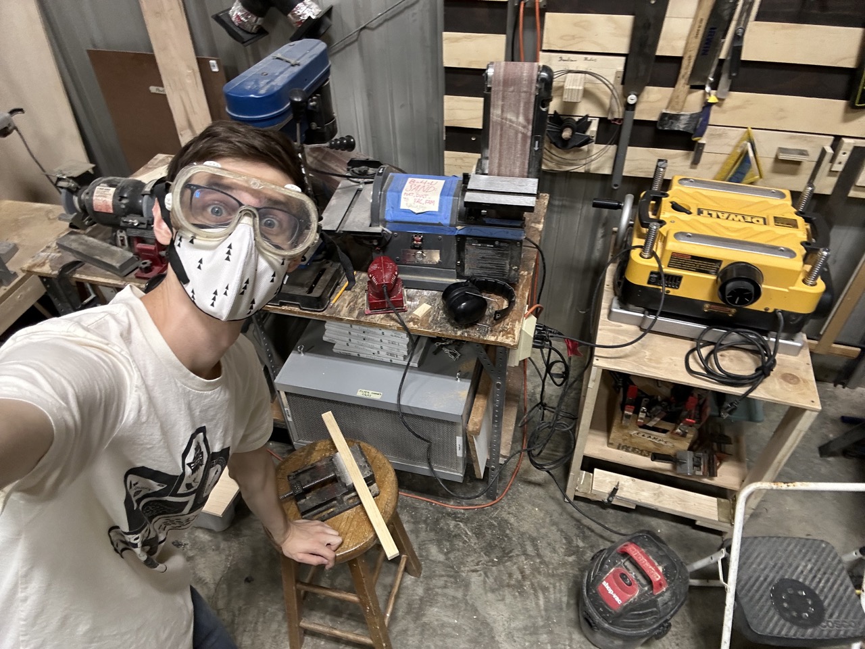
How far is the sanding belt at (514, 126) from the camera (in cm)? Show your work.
Edge pixels: (512, 62), (510, 176)
True size: about 34.8 cm
Size in the image = sqrt((512 - 510)^2 + (176 - 62)^2) = 114 px
Focal length: about 530 px
Depth = focal length * true size / size in the image = 530 * 34.8 / 114 = 161.8 cm
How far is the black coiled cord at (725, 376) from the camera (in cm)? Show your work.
Edge pixels: (780, 311), (721, 416)
True size: about 35.9 cm
Size in the image = sqrt((780 - 721)^2 + (416 - 311)^2) = 120 px
Depth = focal length * true size / size in the image = 530 * 35.9 / 120 = 158.6 cm
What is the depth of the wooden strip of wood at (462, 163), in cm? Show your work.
Edge pixels: (444, 157), (479, 157)
True size: about 14.7 cm
Size in the image = 479 - 444 = 35 px
Depth = focal length * true size / size in the image = 530 * 14.7 / 35 = 222.6 cm
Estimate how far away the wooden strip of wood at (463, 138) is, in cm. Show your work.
Edge pixels: (444, 138), (481, 141)
True size: about 14.8 cm
Size in the image = sqrt((481 - 444)^2 + (141 - 138)^2) = 37 px
Depth = focal length * true size / size in the image = 530 * 14.8 / 37 = 212.0 cm
